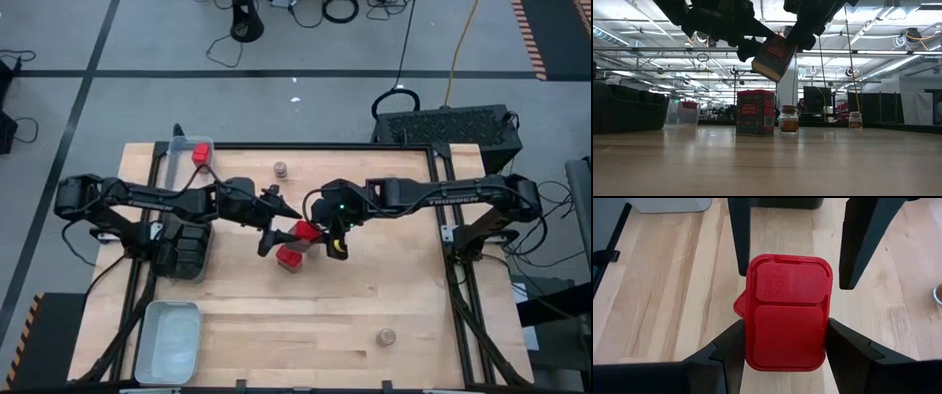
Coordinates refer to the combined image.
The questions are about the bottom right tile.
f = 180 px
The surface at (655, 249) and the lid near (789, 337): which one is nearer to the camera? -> the lid near (789, 337)
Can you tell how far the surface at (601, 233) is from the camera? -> 387 mm
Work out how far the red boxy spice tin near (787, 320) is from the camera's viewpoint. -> 94 mm
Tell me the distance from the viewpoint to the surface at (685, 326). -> 298 mm
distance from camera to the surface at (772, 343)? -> 95 mm
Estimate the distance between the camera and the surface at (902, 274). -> 304 mm
